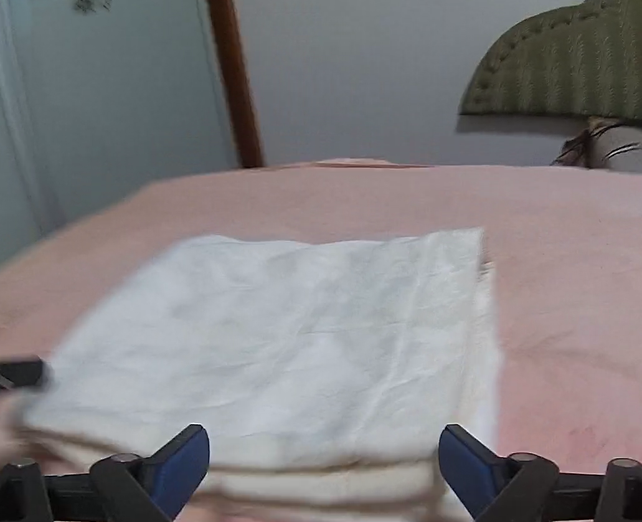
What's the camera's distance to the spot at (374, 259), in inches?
I'd estimate 12.9 inches.

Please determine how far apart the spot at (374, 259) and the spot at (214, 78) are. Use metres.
The distance is about 1.379 metres.

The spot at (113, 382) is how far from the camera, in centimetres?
That's 26.6 centimetres.

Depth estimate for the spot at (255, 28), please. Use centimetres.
About 146.2 centimetres.

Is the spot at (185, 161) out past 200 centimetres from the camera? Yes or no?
no

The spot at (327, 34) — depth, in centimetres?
Its depth is about 137.5 centimetres.

